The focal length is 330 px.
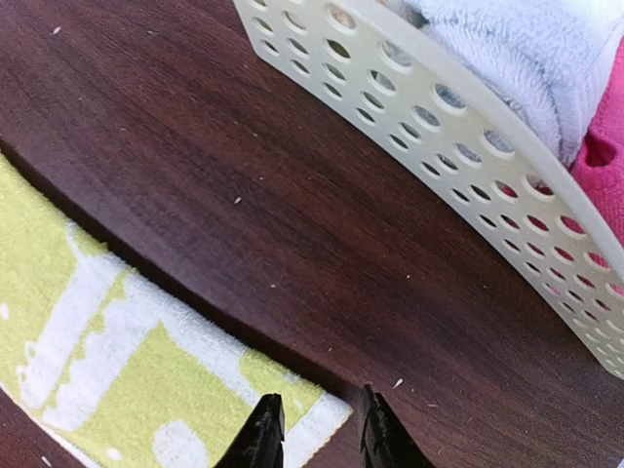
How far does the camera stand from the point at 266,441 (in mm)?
70

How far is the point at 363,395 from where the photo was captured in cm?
13.5

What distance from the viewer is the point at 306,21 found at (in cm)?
7.4

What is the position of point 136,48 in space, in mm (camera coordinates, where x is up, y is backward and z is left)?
(91, -129, 89)

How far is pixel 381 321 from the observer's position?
135 mm

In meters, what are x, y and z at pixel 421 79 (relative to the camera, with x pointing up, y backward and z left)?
(0.033, -0.063, -0.022)

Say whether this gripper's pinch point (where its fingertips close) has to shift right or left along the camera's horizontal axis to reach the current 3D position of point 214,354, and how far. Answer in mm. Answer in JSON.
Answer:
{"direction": "left", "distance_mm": 43}

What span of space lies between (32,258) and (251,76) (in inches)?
5.55

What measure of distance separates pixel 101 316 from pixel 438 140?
152mm

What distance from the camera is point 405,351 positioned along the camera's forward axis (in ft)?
0.443

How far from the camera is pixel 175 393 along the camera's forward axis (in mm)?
126

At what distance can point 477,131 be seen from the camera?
2.57 inches

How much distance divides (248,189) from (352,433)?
12.0cm

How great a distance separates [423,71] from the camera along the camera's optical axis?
0.060 meters

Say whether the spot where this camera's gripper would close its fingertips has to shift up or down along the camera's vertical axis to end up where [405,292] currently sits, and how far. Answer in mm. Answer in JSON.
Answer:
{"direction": "up", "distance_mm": 29}

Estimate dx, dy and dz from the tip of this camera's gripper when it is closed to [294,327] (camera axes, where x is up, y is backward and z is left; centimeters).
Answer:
(1.5, -4.1, 1.1)

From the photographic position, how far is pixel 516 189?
7.3 centimetres

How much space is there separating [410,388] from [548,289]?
7.6 cm

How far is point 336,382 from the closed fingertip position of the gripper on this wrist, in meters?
0.044

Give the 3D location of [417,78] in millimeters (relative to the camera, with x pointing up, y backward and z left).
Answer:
(33, -64, -22)

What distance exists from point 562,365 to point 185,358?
194 millimetres
